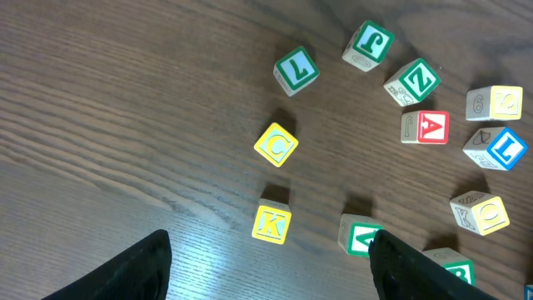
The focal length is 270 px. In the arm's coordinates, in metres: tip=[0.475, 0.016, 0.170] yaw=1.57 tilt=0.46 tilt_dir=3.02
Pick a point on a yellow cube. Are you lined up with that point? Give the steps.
Yellow cube: pixel (276, 144)
Spot straight below the gripper: (257, 184)
Offset right in the image ~ 0.017 m
Offset up in the image ~ 0.039 m
Image right, in the arm's axes = (cos(yaw), sin(yaw)) = (cos(1.57), sin(1.57)) = (0.001, 1.000)
Image up, in the arm's axes = (-sin(yaw), cos(yaw)) = (-1.000, 0.001)
Move = offset right * image right + offset up * image up = 0.017 * (0.001, 1.000) + 0.039 * (-1.000, 0.001) = (-0.039, 0.017) m
New position = tip + move = (0.475, 0.016) + (-0.039, 0.017) = (0.436, 0.033) m
Distance to move = sqrt((-0.039)**2 + 0.017**2) = 0.043 m
Lined up (within 0.02 m)? 0.043 >= 0.02, so no
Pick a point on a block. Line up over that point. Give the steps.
Block: pixel (495, 148)
Spot straight below the gripper: (257, 184)
Offset right in the image ~ 0.220 m
Offset up in the image ~ 0.037 m
Image right, in the arm's axes = (cos(yaw), sin(yaw)) = (cos(1.57), sin(1.57)) = (0.001, 1.000)
Image up, in the arm's axes = (-sin(yaw), cos(yaw)) = (-1.000, 0.001)
Move = offset right * image right + offset up * image up = 0.220 * (0.001, 1.000) + 0.037 * (-1.000, 0.001) = (-0.037, 0.220) m
New position = tip + move = (0.475, 0.016) + (-0.037, 0.220) = (0.438, 0.236) m
Distance to move = sqrt((-0.037)**2 + 0.220**2) = 0.223 m
Lined up before the move (within 0.02 m)? 0.223 >= 0.02, so no
